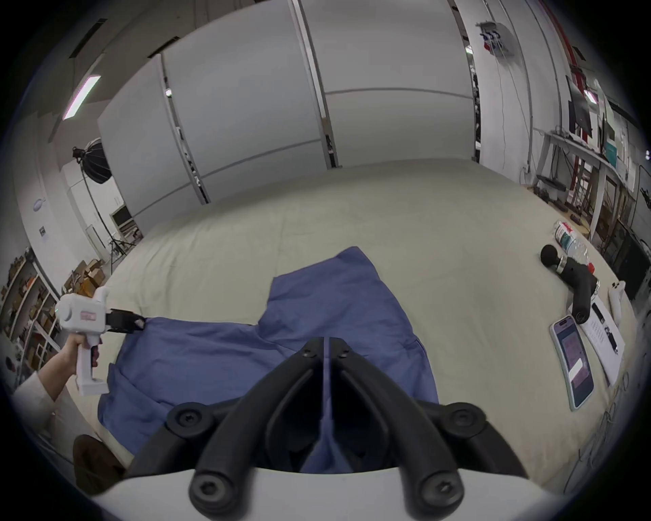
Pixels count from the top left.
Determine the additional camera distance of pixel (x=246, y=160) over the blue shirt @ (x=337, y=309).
91.5 cm.

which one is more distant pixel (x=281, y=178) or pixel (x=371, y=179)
Pixel (x=281, y=178).

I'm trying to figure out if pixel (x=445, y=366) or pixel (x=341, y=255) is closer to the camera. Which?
Pixel (x=445, y=366).

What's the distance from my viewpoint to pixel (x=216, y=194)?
128.8 cm.

